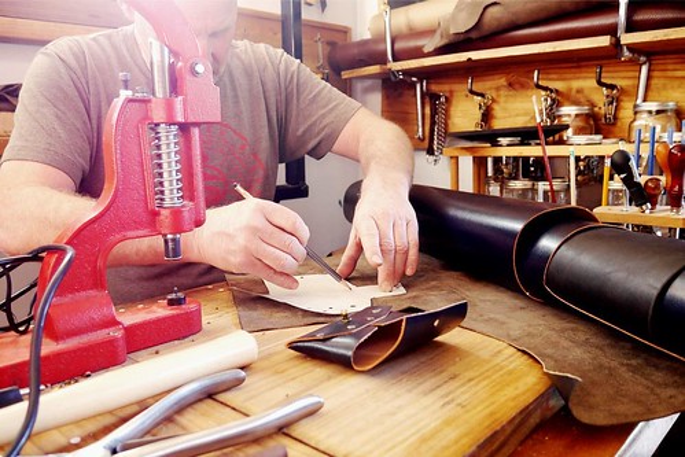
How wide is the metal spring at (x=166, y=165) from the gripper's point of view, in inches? Just about 0.8 inches.
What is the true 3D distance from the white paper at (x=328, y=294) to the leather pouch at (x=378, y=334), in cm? They're about 16.7 centimeters apart.
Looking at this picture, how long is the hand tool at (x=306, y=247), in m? It's 0.161 meters long.
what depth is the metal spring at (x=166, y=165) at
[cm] I'd estimate 66.4 centimeters.
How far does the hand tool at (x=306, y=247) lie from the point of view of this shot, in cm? 82.2 centimeters, roughly.
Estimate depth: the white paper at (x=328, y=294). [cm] I'd say 82.1 centimeters.
